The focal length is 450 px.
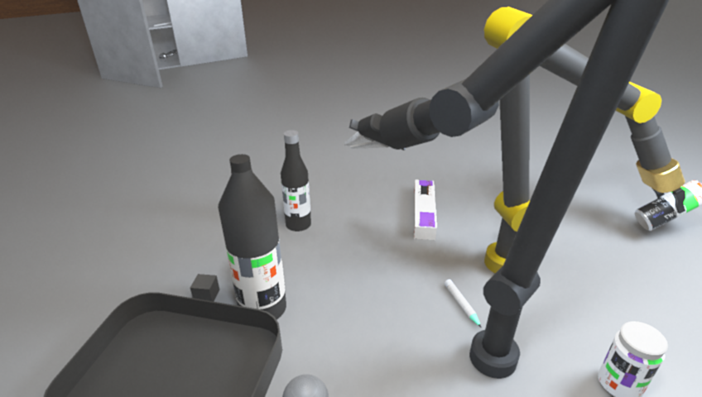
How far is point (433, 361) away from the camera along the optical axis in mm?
741

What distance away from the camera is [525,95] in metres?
0.701

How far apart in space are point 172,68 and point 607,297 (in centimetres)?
192.4

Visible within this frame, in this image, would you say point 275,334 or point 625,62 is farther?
point 275,334

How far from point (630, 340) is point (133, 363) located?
0.755 meters

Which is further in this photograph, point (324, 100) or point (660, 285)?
point (324, 100)

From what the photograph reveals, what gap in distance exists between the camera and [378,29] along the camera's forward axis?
2.664 m

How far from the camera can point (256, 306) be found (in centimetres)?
77.9

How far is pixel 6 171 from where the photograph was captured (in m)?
1.268

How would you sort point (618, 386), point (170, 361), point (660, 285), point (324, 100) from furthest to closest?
point (324, 100) > point (660, 285) > point (170, 361) > point (618, 386)

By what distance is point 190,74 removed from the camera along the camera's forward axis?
1.983m

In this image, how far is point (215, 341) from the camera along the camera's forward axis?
0.771m

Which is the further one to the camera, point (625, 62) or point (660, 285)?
point (660, 285)

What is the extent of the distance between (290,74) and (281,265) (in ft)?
4.475

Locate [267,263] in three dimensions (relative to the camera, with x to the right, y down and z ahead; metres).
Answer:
(-0.136, 0.106, 0.740)

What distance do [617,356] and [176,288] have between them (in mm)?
761

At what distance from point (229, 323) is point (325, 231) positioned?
316 mm

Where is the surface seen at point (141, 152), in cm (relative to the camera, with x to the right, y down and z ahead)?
(-62.8, -13.8, 136.2)

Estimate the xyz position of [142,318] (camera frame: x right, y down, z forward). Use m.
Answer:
(-0.374, 0.216, 0.814)

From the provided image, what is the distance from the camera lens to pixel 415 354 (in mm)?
752

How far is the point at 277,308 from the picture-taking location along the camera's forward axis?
804 mm

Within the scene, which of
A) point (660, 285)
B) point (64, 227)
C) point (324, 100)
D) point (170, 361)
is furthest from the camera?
point (324, 100)

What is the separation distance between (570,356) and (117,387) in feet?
2.375
